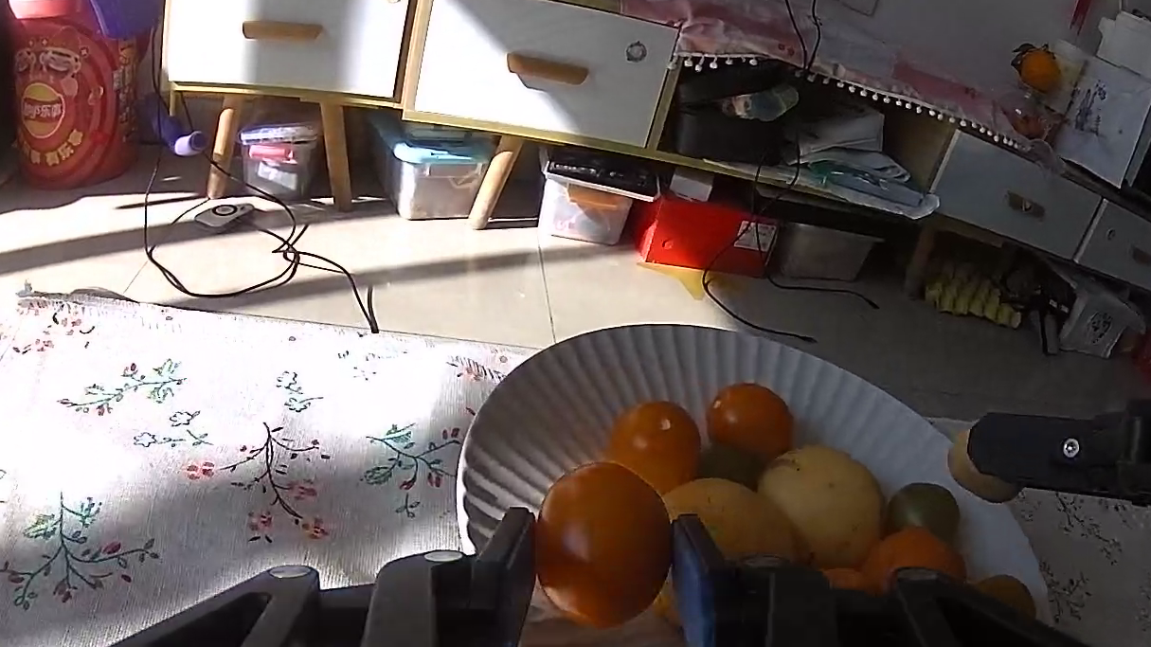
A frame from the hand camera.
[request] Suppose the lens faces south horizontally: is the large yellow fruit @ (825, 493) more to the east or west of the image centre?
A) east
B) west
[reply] B)
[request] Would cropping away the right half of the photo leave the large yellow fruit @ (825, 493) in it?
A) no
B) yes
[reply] A)
